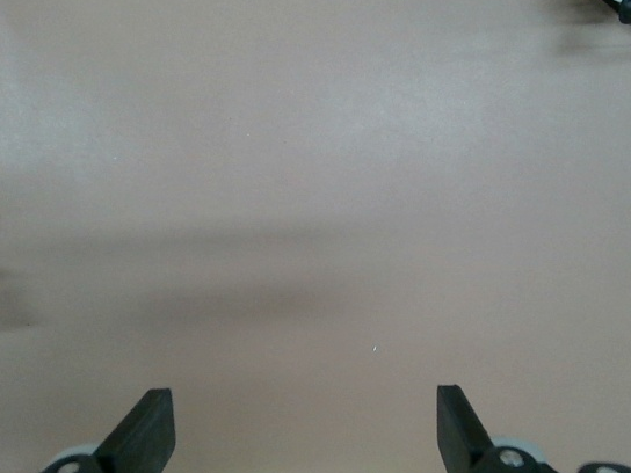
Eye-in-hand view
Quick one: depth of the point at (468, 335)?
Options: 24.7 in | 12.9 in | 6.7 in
24.7 in
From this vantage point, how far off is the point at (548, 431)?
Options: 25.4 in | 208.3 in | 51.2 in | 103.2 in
25.4 in
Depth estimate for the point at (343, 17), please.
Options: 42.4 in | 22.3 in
22.3 in
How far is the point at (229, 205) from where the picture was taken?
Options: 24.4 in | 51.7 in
24.4 in
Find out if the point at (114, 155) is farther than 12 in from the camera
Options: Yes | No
Yes
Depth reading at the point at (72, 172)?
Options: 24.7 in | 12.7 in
24.7 in
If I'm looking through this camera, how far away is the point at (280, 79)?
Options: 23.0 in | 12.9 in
23.0 in
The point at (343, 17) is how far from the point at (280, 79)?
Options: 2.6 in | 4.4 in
4.4 in
